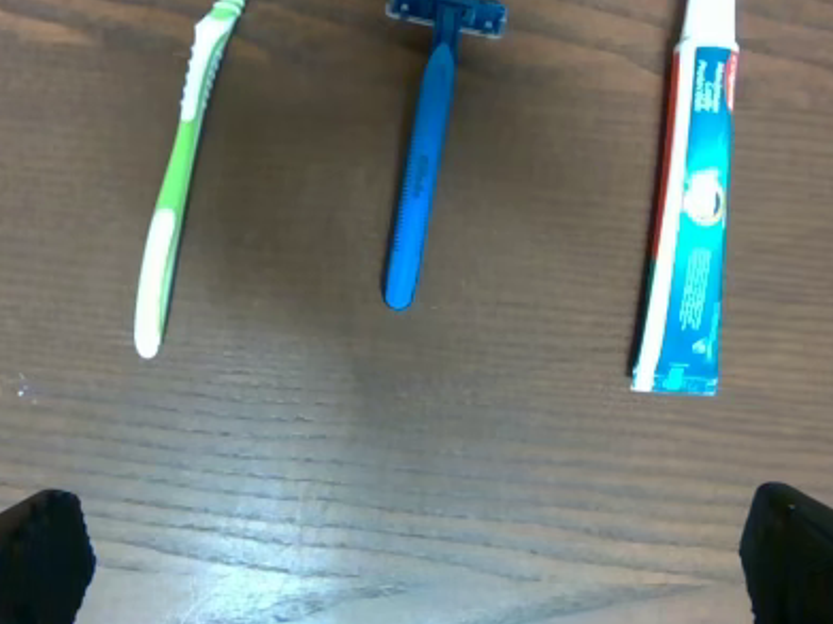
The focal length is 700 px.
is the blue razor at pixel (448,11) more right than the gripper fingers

yes

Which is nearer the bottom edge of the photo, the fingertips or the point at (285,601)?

The point at (285,601) is nearer the bottom of the photo than the fingertips.

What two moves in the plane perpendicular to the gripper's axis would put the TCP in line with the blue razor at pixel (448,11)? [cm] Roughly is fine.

It's 2 cm right and 5 cm up in the gripper's frame.

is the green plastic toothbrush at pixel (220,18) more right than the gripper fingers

no

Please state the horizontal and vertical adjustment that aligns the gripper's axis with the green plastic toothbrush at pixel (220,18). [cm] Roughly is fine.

You'd move 6 cm left and 5 cm up.

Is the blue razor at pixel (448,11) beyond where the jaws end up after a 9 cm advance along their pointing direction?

yes

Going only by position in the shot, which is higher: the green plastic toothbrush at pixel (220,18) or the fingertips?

The green plastic toothbrush at pixel (220,18) is higher in the shot.

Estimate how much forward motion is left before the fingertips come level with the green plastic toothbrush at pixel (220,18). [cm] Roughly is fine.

That'd be 18 cm.

